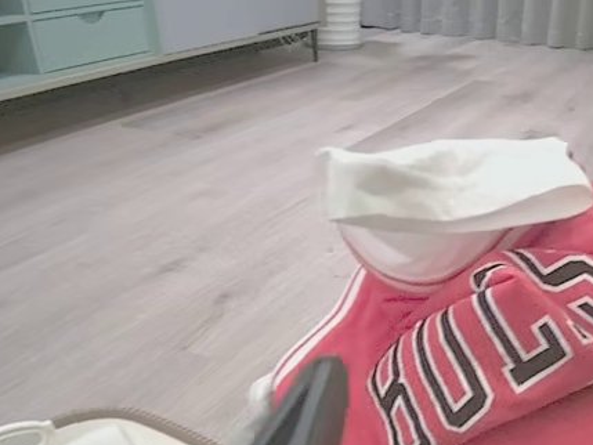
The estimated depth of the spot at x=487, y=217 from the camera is 9.7in.
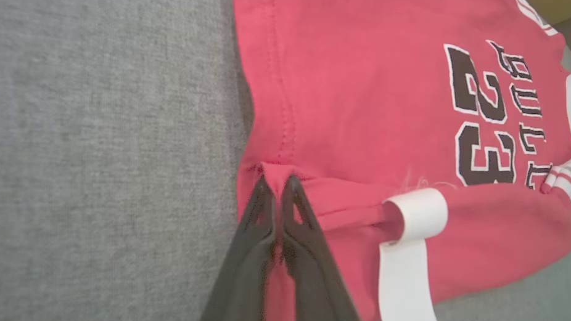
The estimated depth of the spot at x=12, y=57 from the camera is 3.0in.
